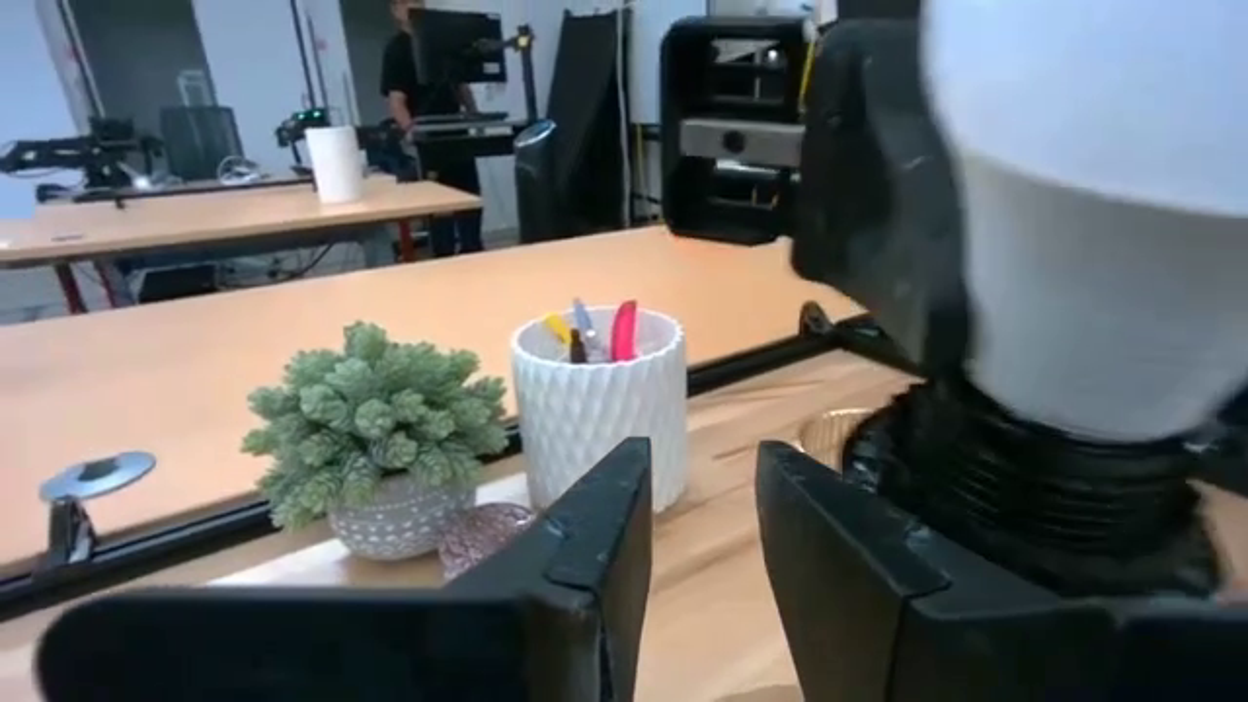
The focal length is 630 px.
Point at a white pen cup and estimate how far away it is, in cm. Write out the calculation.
Pixel: (591, 402)
Edge pixels: (518, 413), (684, 409)
Size in the image = sqrt((684 - 518)^2 + (413 - 409)^2) = 166 px
Actual size: about 11.2 cm
Distance from the camera = focal length * actual size / size in the image = 630 * 11.2 / 166 = 42.5 cm
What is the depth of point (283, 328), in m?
0.87
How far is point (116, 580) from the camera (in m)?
0.39
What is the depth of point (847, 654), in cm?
6.7
